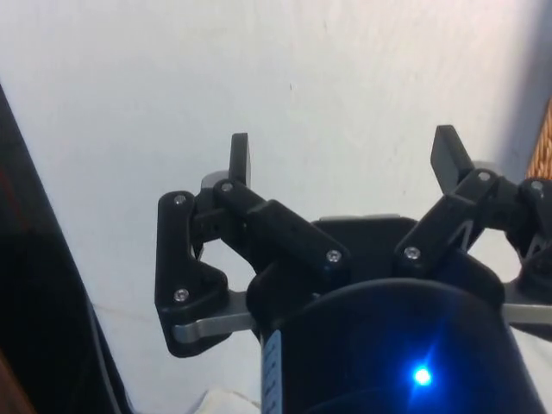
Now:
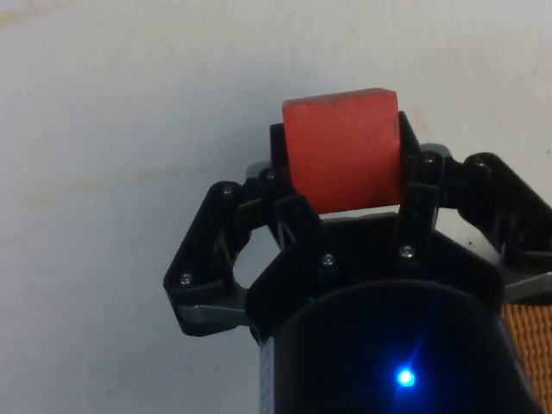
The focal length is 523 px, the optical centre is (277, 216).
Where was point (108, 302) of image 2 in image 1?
out of view
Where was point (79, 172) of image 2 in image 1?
out of view
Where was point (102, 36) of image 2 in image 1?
out of view
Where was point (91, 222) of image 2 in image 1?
out of view
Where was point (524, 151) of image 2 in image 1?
out of view
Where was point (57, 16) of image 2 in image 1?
out of view
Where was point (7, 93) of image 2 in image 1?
out of view
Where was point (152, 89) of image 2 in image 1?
out of view
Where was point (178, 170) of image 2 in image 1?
out of view
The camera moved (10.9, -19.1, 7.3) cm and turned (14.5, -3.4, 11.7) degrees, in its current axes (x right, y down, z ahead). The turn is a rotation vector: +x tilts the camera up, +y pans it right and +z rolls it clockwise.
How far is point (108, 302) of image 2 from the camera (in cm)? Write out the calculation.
Same point in image 1: out of view, so can't triangulate
Estimated depth ~ 42.6 cm
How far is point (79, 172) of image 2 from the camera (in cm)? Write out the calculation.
Same point in image 1: out of view, so can't triangulate
Estimated depth ~ 38.2 cm
